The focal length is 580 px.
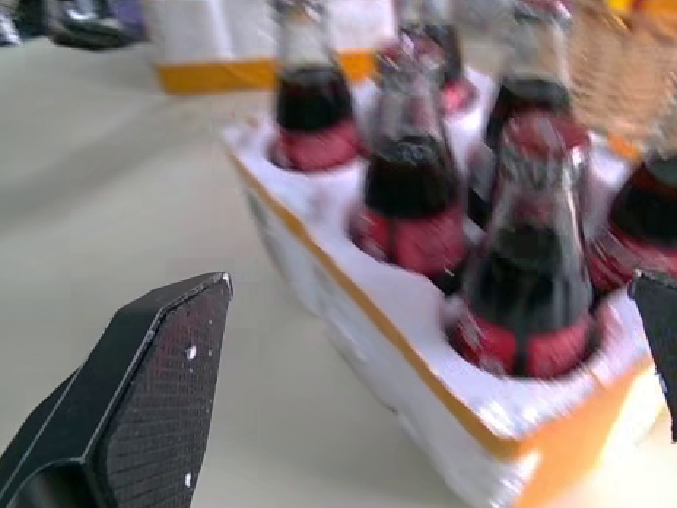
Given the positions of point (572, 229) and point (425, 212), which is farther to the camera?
point (425, 212)

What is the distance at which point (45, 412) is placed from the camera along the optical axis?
6.2cm

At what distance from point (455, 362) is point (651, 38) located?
0.34 metres

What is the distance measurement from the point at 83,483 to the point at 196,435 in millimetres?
26

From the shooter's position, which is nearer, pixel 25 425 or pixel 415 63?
pixel 25 425

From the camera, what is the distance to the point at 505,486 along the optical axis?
225 millimetres

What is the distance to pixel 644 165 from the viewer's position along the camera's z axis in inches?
8.72

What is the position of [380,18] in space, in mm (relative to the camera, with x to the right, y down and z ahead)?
(40, -226, 550)

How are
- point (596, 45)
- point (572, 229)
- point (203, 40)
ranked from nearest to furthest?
point (572, 229), point (596, 45), point (203, 40)

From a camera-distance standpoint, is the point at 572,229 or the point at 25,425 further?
the point at 572,229

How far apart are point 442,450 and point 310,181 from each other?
145mm

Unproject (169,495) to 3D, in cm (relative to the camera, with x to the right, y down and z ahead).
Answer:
(-2.1, 3.1, 7.2)

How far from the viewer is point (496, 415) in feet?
0.64

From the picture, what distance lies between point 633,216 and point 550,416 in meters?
0.09

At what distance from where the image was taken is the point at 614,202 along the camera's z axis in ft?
0.76

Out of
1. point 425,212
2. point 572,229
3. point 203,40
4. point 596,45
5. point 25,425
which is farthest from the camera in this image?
point 203,40

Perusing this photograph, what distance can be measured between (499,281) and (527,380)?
4.0 centimetres

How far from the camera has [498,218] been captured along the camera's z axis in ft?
0.63

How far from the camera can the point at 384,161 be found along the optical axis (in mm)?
240

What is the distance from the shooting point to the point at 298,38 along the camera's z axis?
0.28m

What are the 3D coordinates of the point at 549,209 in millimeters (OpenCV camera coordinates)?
(67, -14, 181)

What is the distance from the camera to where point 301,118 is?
11.49 inches
